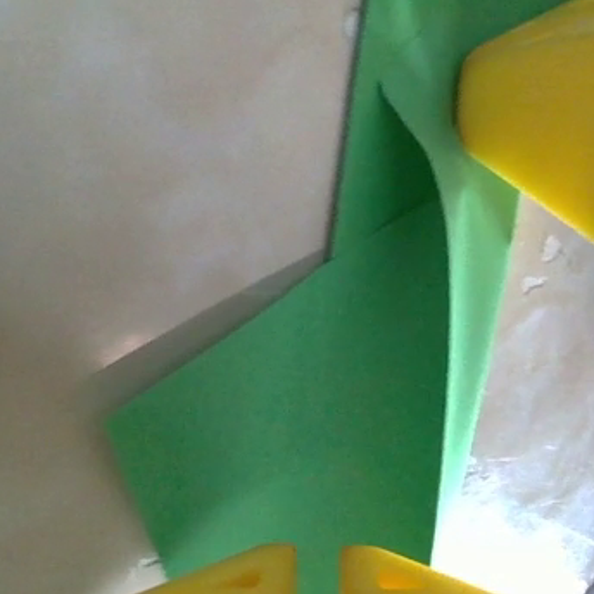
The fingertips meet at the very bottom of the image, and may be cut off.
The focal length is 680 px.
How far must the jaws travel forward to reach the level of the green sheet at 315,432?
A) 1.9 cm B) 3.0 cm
B) 3.0 cm
